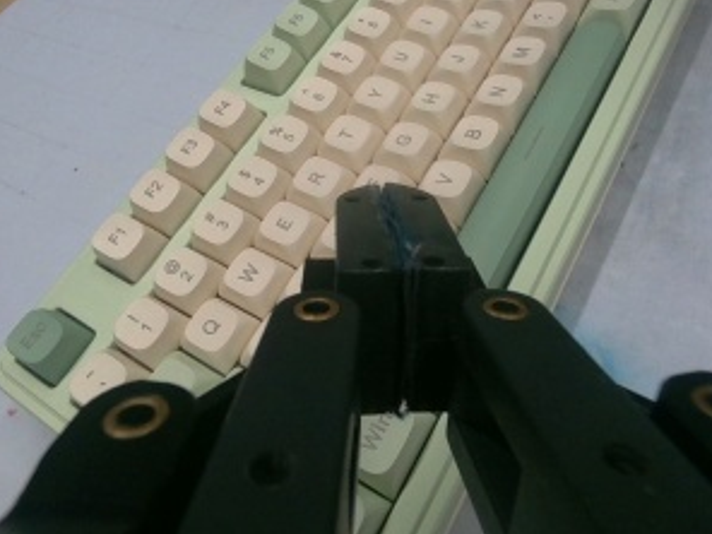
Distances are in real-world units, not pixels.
[request] distance between point <188, 171> and point <18, 349>? Tell me briefly.
[reply] 74 mm
[request] Identify the one closer to the camera: point <18, 349> or point <188, 171>. Answer in a sentence.
[reply] Point <18, 349> is nearer the lens.
[request] I'd like the distance from the camera to point <119, 309>. Answer in a sentence.
[reply] Its depth is about 163 mm.
[request] Please compute the straight-line distance between point <25, 66> and point <119, 309>. Tell me briefly.
[reply] Around 228 mm.
[request] How much distance separates the camera from point <184, 299>? Answer in a sentence.
[reply] It's about 153 mm away.
[request] If you measured from the camera, would point <82, 362> or point <25, 66> be closer? Answer in a sentence.
[reply] Point <82, 362> is closer to the camera.
[request] What is the depth value of point <58, 10>? Tell me briefly.
[reply] 327 mm or so.
